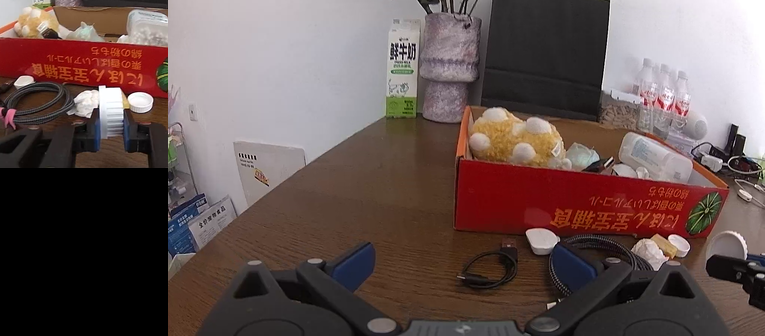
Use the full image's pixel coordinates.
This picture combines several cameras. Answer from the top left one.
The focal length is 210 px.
Quick one: is the ribbed white lid at 110,111 under 3cm wide?
Answer: Yes.
Quick one: is the white cap at 140,101 under 1cm wide?
Answer: No.
Can you tell how far the ribbed white lid at 110,111 is from the camera?
Answer: 11.5cm.
How long is the ribbed white lid at 110,111 please?
Answer: 3.0cm.
depth of the white cap at 140,101
Answer: 23.3cm.
